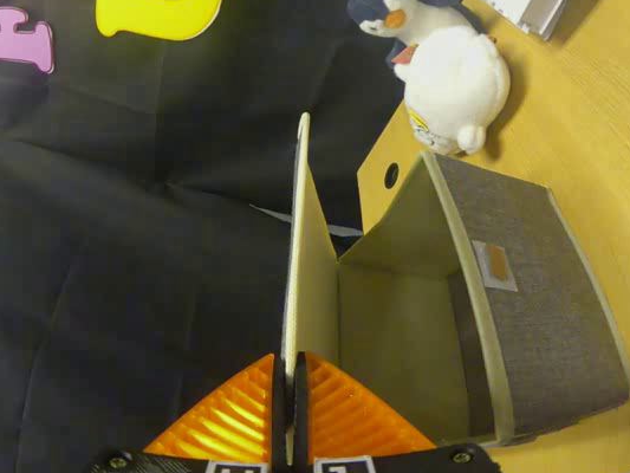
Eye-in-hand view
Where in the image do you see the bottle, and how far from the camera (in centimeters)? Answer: Not visible.
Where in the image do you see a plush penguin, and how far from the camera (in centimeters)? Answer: (443, 65), 42cm
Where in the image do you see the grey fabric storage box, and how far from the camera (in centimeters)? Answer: (526, 308), 21cm
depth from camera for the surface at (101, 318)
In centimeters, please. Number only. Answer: 81
